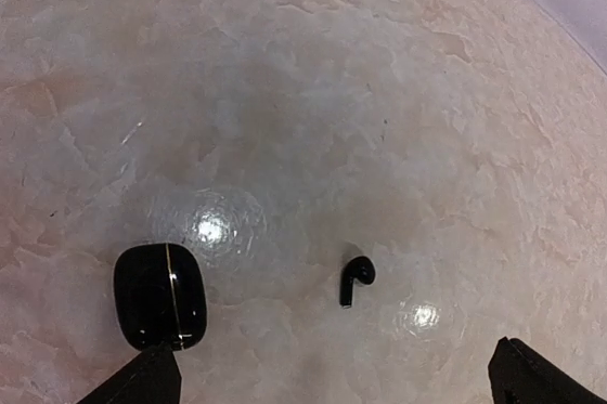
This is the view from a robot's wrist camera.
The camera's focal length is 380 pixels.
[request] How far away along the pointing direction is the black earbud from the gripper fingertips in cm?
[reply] The black earbud lies ahead of the gripper tips, along the gripper axis, by 11.0 cm.
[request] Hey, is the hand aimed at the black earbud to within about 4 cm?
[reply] nope
